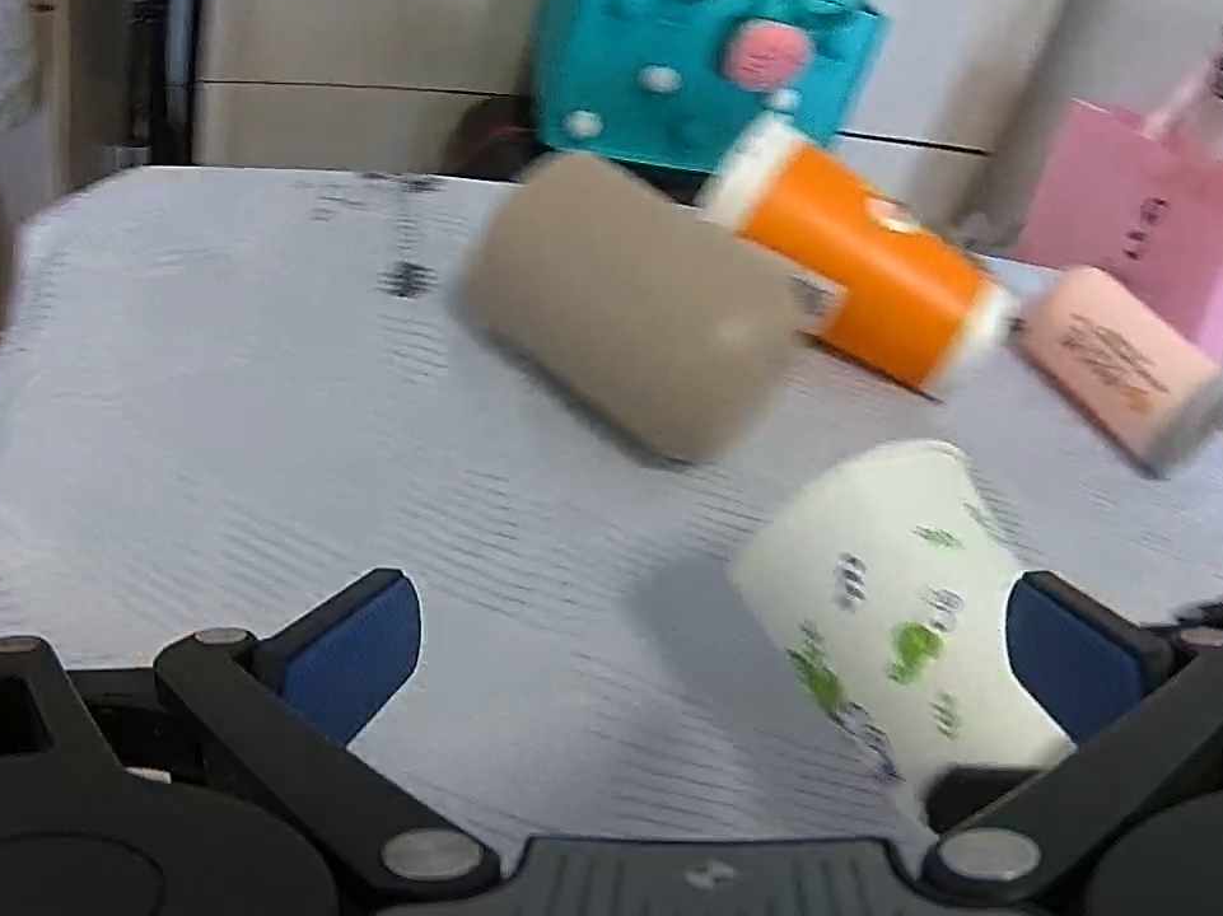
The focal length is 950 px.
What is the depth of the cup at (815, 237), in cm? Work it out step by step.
Actual size: about 13.8 cm
Edges: (721, 163), (976, 362)
Apparent size = sqrt((976 - 721)^2 + (362 - 163)^2) = 323 px
Distance = focal length * actual size / apparent size = 950 * 13.8 / 323 = 40.6 cm
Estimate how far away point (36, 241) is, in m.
0.313
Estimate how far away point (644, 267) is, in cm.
31.5
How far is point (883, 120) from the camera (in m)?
1.205
